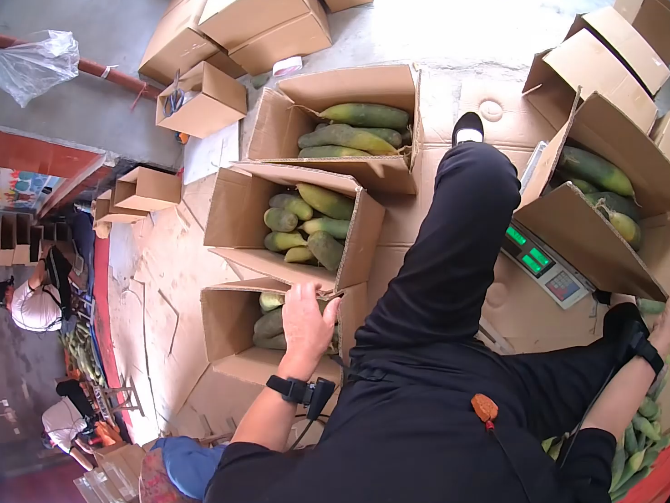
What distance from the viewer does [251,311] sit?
2.521 feet

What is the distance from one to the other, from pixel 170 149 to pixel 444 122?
3.777 ft

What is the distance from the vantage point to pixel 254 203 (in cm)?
75.7

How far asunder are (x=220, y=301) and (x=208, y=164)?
0.67 metres

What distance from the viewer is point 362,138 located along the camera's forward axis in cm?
59.9

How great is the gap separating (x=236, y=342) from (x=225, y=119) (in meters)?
0.79

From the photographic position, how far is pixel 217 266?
1000 mm

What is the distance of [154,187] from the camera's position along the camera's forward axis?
3.144 ft

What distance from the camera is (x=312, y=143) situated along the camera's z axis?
0.69m

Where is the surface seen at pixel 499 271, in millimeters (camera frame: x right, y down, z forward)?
(432, 54, 644)

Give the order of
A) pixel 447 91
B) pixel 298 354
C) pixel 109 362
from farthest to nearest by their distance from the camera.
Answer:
pixel 109 362
pixel 447 91
pixel 298 354

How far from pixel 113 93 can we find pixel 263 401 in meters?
1.31

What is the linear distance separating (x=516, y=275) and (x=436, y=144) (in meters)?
0.43

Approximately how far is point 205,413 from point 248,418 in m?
1.07

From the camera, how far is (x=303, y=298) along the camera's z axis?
0.43 m

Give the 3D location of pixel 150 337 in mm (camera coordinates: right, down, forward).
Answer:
(-1038, 485, 1273)

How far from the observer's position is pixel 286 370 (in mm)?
382

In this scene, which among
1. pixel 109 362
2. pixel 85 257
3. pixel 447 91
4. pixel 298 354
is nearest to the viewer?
pixel 298 354

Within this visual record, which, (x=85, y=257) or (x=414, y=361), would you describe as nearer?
(x=414, y=361)

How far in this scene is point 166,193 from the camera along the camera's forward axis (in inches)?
40.16

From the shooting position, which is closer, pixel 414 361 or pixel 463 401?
pixel 463 401

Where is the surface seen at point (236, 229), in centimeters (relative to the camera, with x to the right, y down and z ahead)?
(-26.1, -5.8, 71.4)

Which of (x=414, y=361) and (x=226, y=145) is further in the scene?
(x=226, y=145)
